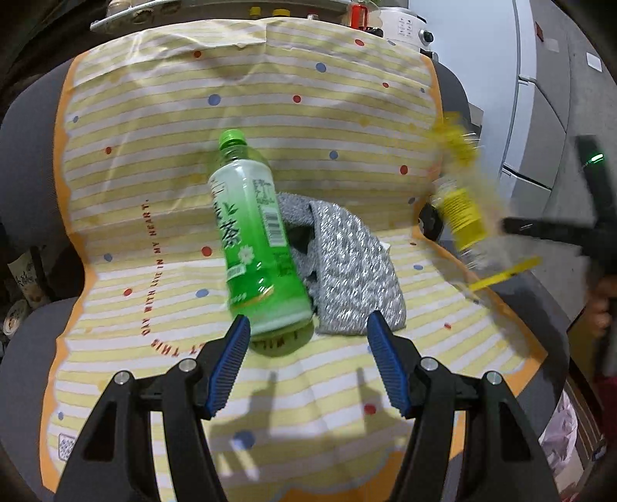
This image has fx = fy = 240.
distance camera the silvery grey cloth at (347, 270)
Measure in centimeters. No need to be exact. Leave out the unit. 21
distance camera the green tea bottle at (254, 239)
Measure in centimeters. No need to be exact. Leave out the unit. 18
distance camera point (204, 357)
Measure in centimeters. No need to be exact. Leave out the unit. 8
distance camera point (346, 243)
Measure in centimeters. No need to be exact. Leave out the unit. 22
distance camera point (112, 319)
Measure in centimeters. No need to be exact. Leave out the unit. 20
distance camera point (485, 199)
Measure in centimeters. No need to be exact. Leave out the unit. 22
